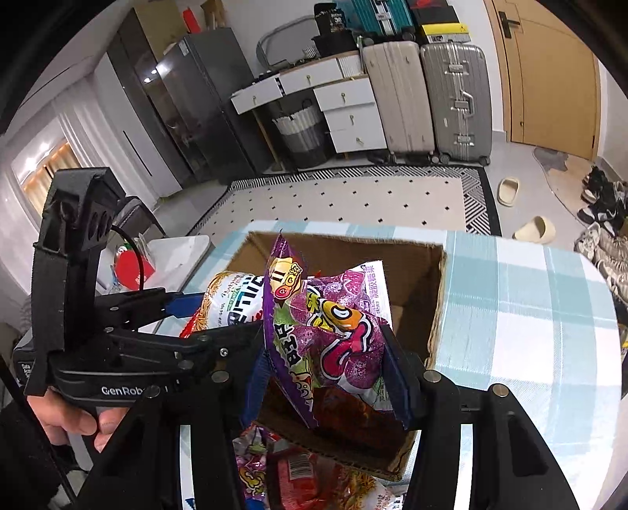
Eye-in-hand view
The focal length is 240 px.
I'd like the distance from the camera to the spot at pixel x=286, y=143.
1.86 meters
What depth does the camera see the spot at pixel x=188, y=224 at?
2.11 meters
Does the camera see the spot at pixel x=398, y=157 at a greater distance than the spot at pixel x=200, y=223? (Y/N)
N
how far away is the spot at pixel x=470, y=108 from the camera in this shot
1.11 meters
